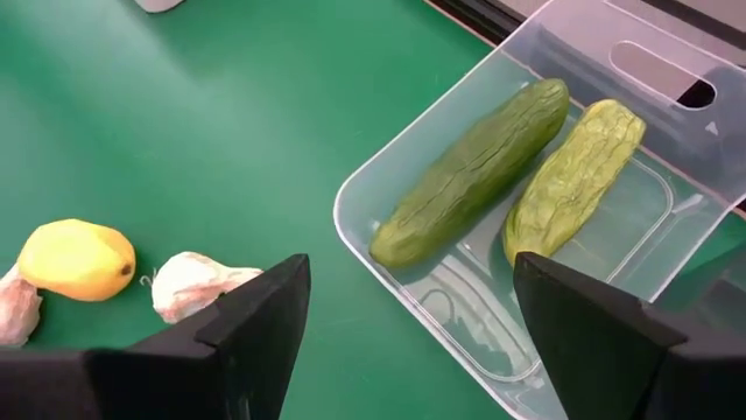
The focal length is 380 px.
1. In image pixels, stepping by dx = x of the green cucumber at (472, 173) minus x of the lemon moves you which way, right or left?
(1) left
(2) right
2
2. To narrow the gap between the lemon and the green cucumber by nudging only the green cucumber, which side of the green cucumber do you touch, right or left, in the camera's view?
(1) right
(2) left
1
